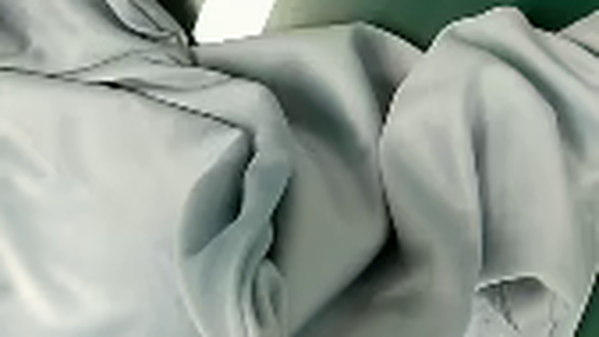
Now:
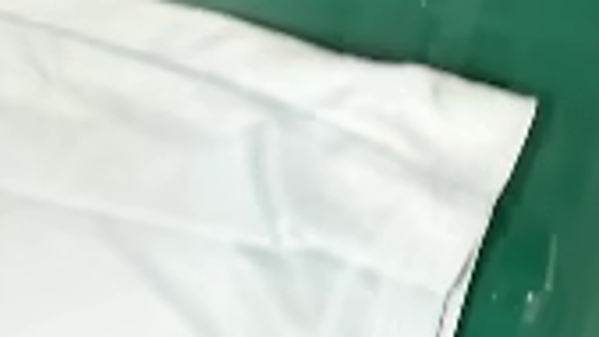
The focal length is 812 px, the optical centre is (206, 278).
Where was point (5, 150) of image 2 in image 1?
out of view
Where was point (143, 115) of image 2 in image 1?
out of view
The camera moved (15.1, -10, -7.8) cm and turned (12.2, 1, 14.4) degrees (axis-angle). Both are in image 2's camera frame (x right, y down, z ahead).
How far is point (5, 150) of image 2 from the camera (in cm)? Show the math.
Same point in image 1: out of view, so can't triangulate
Depth by eye ≈ 32.7 cm
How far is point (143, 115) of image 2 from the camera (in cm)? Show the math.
Same point in image 1: out of view, so can't triangulate
Depth by eye ≈ 30.9 cm
